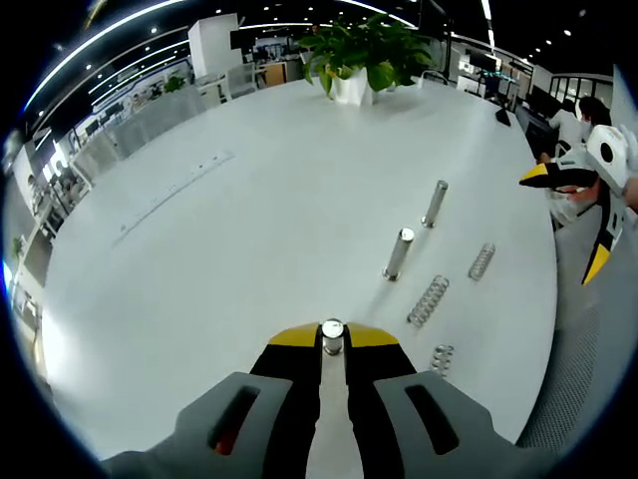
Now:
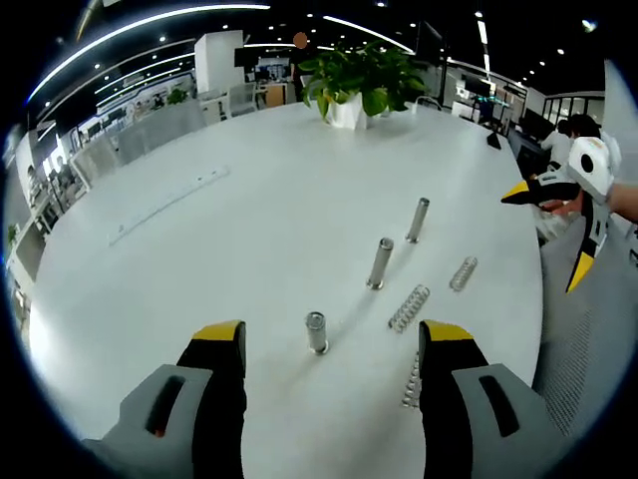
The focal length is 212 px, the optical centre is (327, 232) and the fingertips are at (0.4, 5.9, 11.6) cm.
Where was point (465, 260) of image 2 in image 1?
[483, 248]
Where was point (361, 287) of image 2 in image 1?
[377, 279]
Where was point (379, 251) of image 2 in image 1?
[398, 243]
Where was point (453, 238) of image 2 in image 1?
[469, 222]
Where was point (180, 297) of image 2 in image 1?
[189, 295]
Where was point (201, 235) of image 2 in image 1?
[205, 227]
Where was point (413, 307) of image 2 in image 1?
[432, 301]
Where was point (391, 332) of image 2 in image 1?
[410, 328]
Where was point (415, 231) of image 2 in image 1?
[431, 215]
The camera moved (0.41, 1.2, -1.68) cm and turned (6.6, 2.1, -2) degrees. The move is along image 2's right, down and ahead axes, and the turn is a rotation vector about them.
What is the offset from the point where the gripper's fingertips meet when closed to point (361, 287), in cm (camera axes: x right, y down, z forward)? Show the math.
Match in image 1: (377, 279)
Lens distortion: small
With the camera's turn undone = (377, 279) rotated by (-6.6, -2.1, 2) degrees = (368, 307)
Shift in y = 307 - 287 = 20 px
Pixels from centre = 307 - 232 = 75 px
Depth = (focal length * move down - pixels from centre * move ahead) / shift = (212 * 1.2 - 75 * (-1.68)) / 20 = (254.4 - (-126)) / 20 = 380.4 / 20 = 19.0 cm
Right of the camera ~ 3.2 cm
Down from the camera ~ 5.2 cm
From the fingertips = (right, down, depth) - fingertips = (3.2, 5.2, 19.0) - (0.4, 5.9, 11.6) = (2.8, -0.7, 7.4) cm
Between the fingers? no
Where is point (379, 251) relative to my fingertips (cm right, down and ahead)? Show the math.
Match in image 1: (398, 243)
Lens distortion: small
With the camera's turn undone = (398, 243) rotated by (-6.6, -2.1, 2) degrees = (389, 270)
Shift in y = 270 - 251 = 19 px
Pixels from centre = 270 - 232 = 38 px
Depth = (focal length * move down - pixels from centre * move ahead) / shift = (212 * 1.2 - 38 * (-1.68)) / 19 = (254.4 - (-63.84)) / 19 = 318.24 / 19 = 16.7 cm
Right of the camera = (x - centre x) * depth / focal length = (379 - 327) * 16.7 / 212 = 4.1 cm
Down from the camera = (y - centre y) * depth / focal length = (251 - 232) * 16.7 / 212 = 1.5 cm
From the fingertips = (right, down, depth) - fingertips = (4.1, 1.5, 16.7) - (0.4, 5.9, 11.6) = (3.7, -4.4, 5.1) cm
Between the fingers? no
